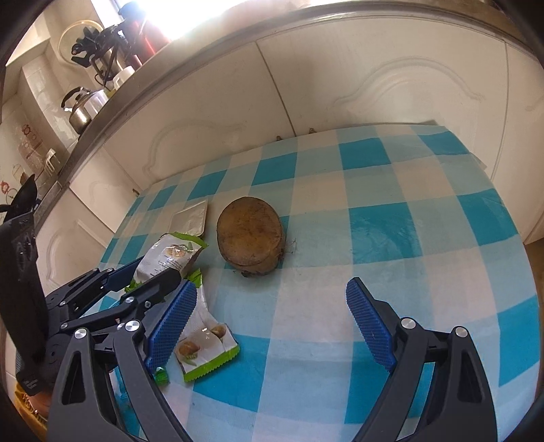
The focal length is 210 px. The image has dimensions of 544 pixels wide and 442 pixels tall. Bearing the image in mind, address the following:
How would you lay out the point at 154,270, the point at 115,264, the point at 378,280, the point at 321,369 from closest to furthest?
the point at 321,369 < the point at 378,280 < the point at 154,270 < the point at 115,264

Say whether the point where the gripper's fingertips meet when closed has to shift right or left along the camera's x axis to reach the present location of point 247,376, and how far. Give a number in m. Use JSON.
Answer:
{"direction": "left", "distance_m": 0.019}

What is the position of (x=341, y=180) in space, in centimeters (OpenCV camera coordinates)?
(6.9, -4.7, 20.4)

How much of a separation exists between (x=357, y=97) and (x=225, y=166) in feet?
0.729

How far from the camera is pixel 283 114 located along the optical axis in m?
0.272

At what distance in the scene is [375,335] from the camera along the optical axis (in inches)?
2.85

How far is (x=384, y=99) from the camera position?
0.220 m

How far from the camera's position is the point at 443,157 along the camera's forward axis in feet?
0.546

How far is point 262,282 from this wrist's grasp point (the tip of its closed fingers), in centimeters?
3.6

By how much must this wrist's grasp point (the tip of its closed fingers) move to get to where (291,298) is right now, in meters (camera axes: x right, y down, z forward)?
(0.012, 0.016, 0.016)

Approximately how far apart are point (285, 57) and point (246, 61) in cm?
5.1

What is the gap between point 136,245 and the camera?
0.275 m

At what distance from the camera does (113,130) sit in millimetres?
308

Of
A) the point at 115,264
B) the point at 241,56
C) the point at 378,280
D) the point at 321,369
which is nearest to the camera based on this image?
the point at 321,369

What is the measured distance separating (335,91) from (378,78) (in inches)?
2.53

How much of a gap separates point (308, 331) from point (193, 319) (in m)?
0.083

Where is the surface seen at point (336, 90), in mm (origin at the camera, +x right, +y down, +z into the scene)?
(84, -180, 228)

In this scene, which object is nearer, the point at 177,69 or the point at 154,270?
the point at 154,270

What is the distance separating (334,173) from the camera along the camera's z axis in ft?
0.700

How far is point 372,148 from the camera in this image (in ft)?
0.714

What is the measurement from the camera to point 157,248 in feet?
0.556

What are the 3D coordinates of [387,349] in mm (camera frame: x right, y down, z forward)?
(43, 47, 60)

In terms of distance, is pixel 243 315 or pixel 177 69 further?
pixel 177 69

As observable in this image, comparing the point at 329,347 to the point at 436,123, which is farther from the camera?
the point at 436,123

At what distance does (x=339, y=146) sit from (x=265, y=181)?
0.104 metres

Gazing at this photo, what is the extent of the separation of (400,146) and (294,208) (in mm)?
152

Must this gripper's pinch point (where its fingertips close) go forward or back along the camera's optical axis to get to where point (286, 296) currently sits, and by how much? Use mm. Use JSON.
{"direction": "forward", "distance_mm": 19}
